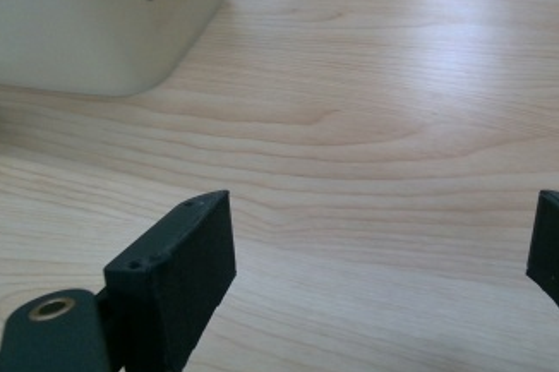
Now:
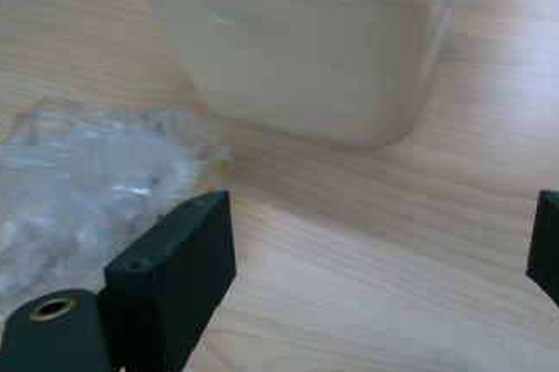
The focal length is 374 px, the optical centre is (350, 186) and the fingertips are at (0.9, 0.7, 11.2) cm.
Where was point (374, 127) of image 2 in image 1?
[117, 74]
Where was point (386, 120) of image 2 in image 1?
[126, 66]
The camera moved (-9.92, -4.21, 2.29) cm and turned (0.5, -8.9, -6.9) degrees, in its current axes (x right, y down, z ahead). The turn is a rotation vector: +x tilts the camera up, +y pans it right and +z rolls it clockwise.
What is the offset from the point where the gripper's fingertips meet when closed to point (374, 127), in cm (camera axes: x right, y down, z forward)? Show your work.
Match in image 1: (117, 74)
Lens distortion: small
With the camera's turn undone = (117, 74) rotated by (-0.5, 8.9, 6.9) degrees = (205, 64)
Disparity in x = 205 - 374 = -169 px
Pixels from centre = 205 - 350 = -145 px
Depth = (focal length · move right - pixels from centre · move ahead) / disparity = (374 · (-9.92) - (-145) · 2.29) / (-169) = (-3710.08 - (-332.05)) / (-169) = -3378.03 / (-169) = 20.0 cm
Right of the camera = (x - centre x) · depth / focal length = (374 - 350) · 20.0 / 374 = 1.3 cm
Down from the camera = (y - centre y) · depth / focal length = (127 - 186) · 20.0 / 374 = -3.2 cm
Offset = (right, down, depth) - fingertips = (1.3, -3.2, 20.0) - (0.9, 0.7, 11.2) = (0.4, -3.9, 8.8) cm
Between the fingers? no
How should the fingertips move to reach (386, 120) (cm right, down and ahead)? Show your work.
Match in image 1: (126, 66)
Lens distortion: small
With the camera's turn undone = (126, 66) rotated by (-0.5, 8.9, 6.9) degrees = (213, 57)
Disparity in x = 213 - 386 = -173 px
Pixels from centre = 213 - 350 = -137 px
Depth = (focal length · move right - pixels from centre · move ahead) / disparity = (374 · (-9.92) - (-137) · 2.29) / (-173) = (-3710.08 - (-313.73)) / (-173) = -3396.35 / (-173) = 19.6 cm
Right of the camera = (x - centre x) · depth / focal length = (386 - 350) · 19.6 / 374 = 1.9 cm
Down from the camera = (y - centre y) · depth / focal length = (120 - 186) · 19.6 / 374 = -3.5 cm
Offset = (right, down, depth) - fingertips = (1.9, -3.5, 19.6) - (0.9, 0.7, 11.2) = (1.0, -4.2, 8.4) cm
Between the fingers? no
